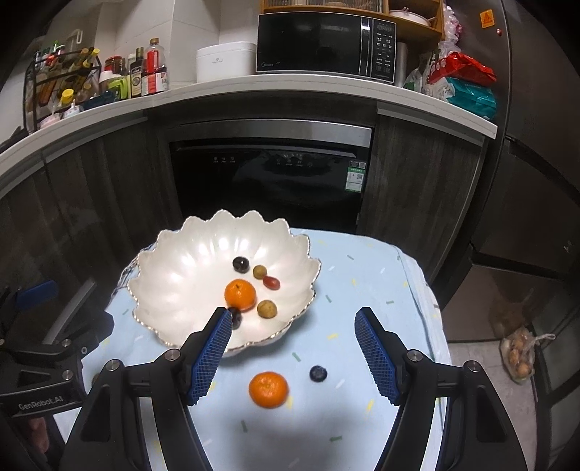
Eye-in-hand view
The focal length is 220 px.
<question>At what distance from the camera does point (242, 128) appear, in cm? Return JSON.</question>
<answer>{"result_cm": 50}</answer>
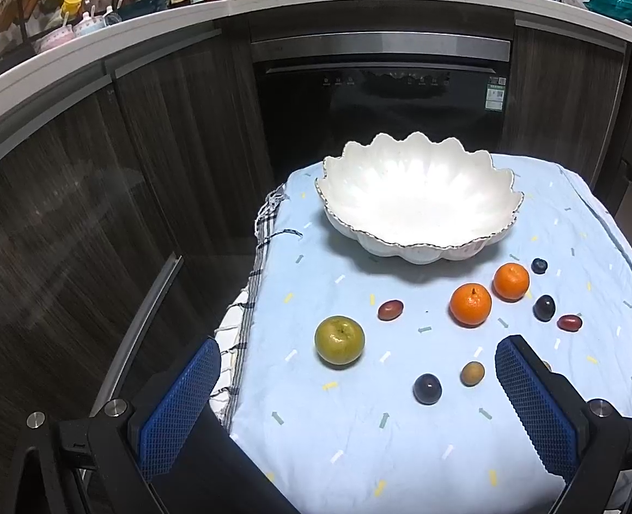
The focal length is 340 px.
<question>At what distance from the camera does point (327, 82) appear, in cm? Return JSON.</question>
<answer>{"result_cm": 68}</answer>
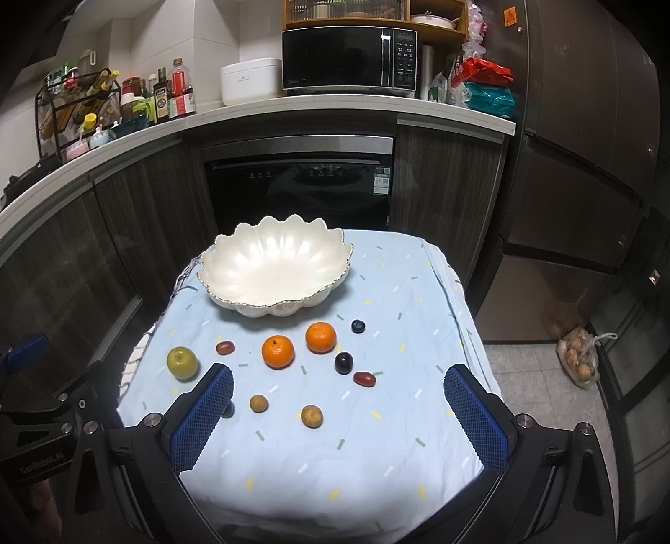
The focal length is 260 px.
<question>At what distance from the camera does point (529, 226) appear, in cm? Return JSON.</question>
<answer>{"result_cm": 58}</answer>
